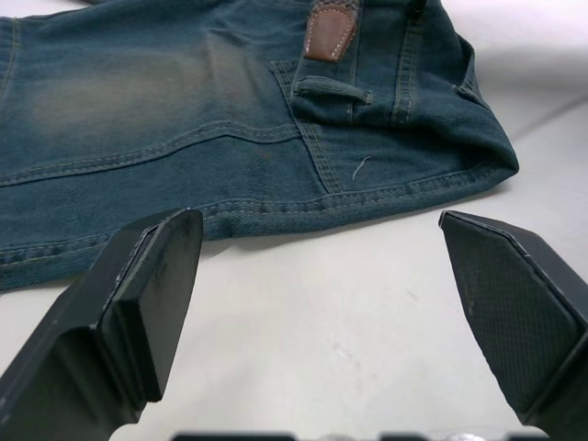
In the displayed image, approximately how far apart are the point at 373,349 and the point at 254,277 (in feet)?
0.225

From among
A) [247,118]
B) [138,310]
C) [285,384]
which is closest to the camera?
[138,310]

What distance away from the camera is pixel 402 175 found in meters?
0.215

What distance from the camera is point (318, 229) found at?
19.6 centimetres

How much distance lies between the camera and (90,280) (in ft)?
0.204

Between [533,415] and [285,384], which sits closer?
[533,415]

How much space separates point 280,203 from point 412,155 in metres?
0.087

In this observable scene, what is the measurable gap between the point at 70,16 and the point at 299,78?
0.209 metres

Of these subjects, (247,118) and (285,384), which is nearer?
(285,384)

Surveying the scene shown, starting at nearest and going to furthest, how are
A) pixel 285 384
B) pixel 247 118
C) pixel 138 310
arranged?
pixel 138 310 < pixel 285 384 < pixel 247 118

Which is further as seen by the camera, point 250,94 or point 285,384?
point 250,94

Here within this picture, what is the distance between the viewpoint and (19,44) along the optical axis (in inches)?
11.37

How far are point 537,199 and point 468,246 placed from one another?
0.527ft

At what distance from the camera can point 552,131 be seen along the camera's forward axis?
248mm

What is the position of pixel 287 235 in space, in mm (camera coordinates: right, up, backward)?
(-4, -9, -206)

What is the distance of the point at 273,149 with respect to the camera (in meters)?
0.222

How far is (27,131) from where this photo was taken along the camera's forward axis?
0.238 metres

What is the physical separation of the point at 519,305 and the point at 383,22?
0.759ft

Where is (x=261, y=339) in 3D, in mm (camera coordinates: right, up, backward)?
(-15, -56, -169)

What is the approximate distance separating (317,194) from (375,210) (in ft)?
0.110

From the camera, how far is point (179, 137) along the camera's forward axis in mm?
230

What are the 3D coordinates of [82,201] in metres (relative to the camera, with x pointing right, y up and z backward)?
(-0.120, 0.010, -0.203)

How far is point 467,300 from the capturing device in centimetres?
8.9
